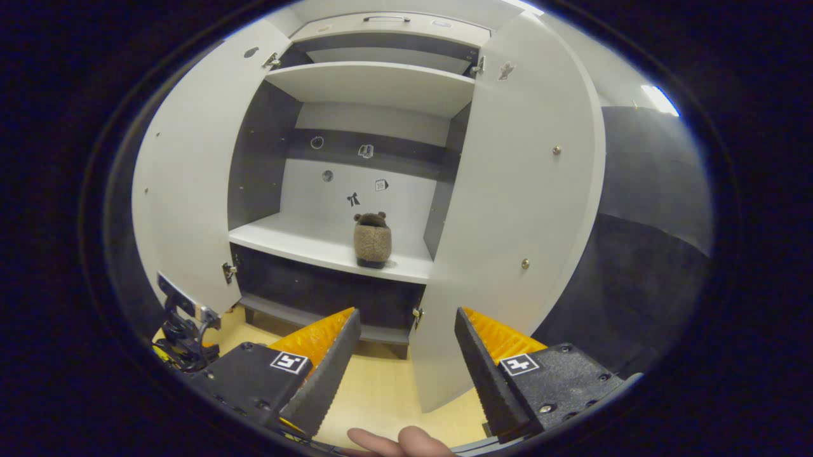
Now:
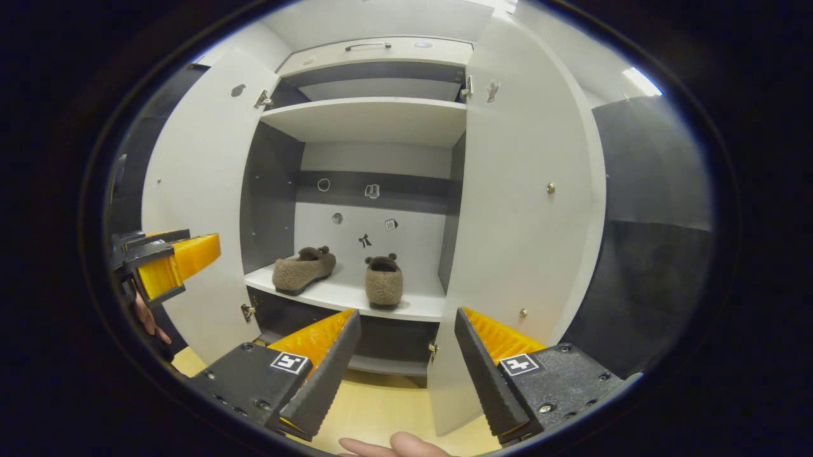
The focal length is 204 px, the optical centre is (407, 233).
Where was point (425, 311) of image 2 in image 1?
[412, 272]
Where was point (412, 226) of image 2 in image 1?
[402, 188]
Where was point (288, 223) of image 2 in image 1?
[277, 178]
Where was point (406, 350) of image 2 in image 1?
[390, 316]
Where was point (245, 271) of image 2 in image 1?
[230, 227]
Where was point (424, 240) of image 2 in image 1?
[413, 203]
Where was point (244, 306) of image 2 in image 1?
[225, 265]
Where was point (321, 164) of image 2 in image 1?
[316, 123]
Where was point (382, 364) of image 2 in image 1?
[363, 327]
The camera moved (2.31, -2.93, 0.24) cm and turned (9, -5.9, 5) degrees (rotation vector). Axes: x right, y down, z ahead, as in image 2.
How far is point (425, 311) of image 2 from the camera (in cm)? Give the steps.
Match in image 1: (412, 272)
Lens distortion: too large to triangulate
Estimated depth ≈ 37.4 cm
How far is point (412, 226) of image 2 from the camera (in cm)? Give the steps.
Match in image 1: (402, 188)
Lens distortion: small
With the camera's turn undone = (402, 188) rotated by (-9, 5.9, -5) degrees = (420, 220)
Shift in x = 420 − 412 = 8 px, too small to triangulate
Estimated depth ≈ 62.2 cm
